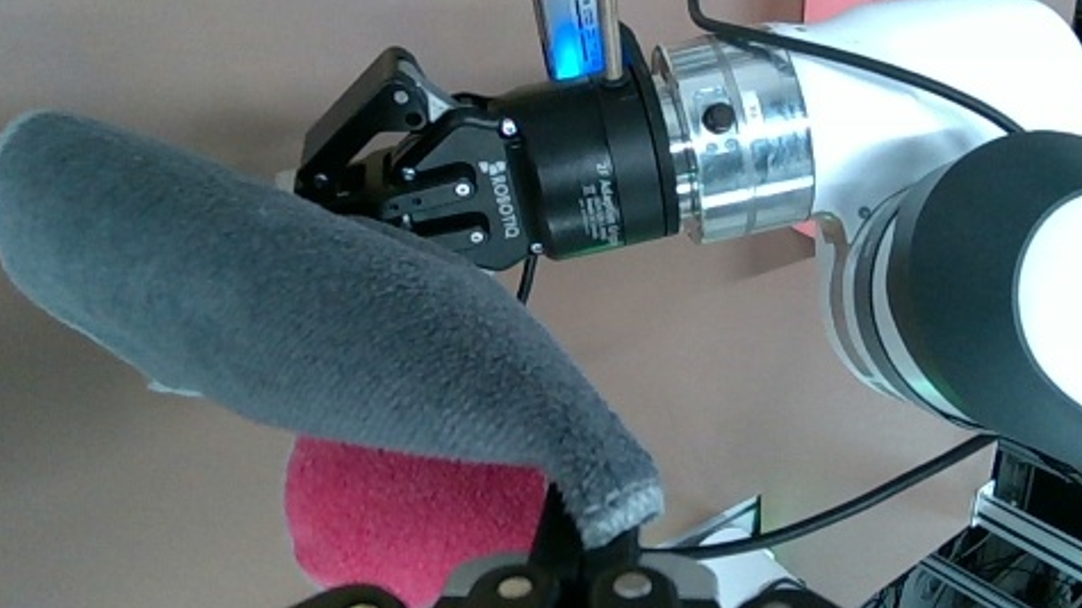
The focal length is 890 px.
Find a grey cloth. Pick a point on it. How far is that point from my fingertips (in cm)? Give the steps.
Where the fingertips would meet: at (594, 516), depth ≈ 16.4 cm
Grey cloth: at (326, 326), depth ≈ 15.6 cm
Forward = object depth − fingertip depth = 15.6 − 16.4 = -0.8 cm
Right of the fingertips ≈ -4.7 cm
Down from the fingertips ≈ -3.7 cm
Straight-line distance = √(forward² + right² + down²) = √((-0.8)² + (-4.7)² + (-3.7)²) = 6.0 cm
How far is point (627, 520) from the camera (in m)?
0.13
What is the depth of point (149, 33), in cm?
49.0
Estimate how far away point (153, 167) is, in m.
0.20
